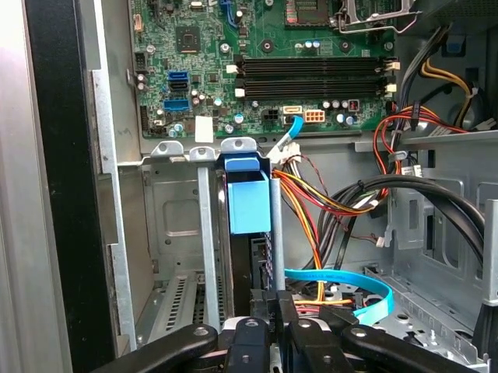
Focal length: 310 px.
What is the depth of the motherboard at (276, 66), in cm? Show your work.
True span ≈ 23.7 cm
Opposite edges: (135, 69), (397, 65)
Apparent span = √((397 − 135)² + (69 − 65)²) = 262 px
Depth = focal length × true span ÷ apparent span = 310 × 23.7 ÷ 262 = 28.0 cm
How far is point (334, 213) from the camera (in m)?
0.243
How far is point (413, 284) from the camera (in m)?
0.295
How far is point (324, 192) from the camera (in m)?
0.321
